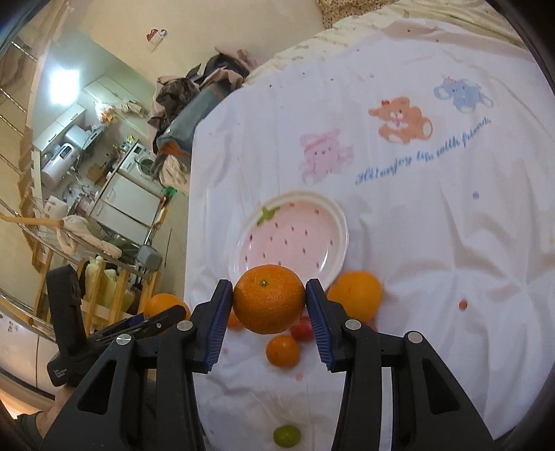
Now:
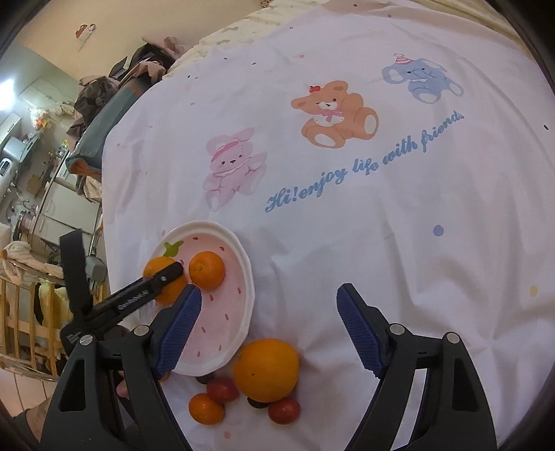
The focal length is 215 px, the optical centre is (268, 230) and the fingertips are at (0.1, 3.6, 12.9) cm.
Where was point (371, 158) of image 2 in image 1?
[428, 151]
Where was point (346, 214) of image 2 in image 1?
[413, 186]
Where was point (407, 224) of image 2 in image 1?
[455, 192]
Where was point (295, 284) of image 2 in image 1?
[378, 234]
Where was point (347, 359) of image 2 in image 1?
[417, 287]
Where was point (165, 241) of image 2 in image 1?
[263, 207]
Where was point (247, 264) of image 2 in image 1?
[343, 217]
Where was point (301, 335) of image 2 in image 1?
[382, 271]
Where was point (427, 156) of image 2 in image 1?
[467, 149]
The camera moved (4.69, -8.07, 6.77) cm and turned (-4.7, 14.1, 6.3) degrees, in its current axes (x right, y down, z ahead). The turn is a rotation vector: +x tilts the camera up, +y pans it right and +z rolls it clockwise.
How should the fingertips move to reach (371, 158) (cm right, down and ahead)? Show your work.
Same point in image 1: (428, 151)
Lens distortion: too large to triangulate
Depth ≈ 20.1 cm
Right of the camera ≈ 10.9 cm
Down from the camera ≈ -7.7 cm
Offset = (right, down, depth) − fingertips = (10.9, -7.7, 20.1) − (0.1, 3.6, 12.9) = (10.8, -11.3, 7.2) cm
Would the fingertips close on that exact spot? no
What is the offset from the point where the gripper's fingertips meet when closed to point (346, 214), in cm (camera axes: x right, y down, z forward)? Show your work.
Same point in image 1: (413, 186)
Lens distortion: too large to triangulate
Depth ≈ 19.6 cm
Right of the camera ≈ 7.5 cm
Down from the camera ≈ -1.6 cm
Offset = (right, down, depth) − fingertips = (7.5, -1.6, 19.6) − (0.1, 3.6, 12.9) = (7.4, -5.2, 6.7) cm
Would the fingertips close on that exact spot? no
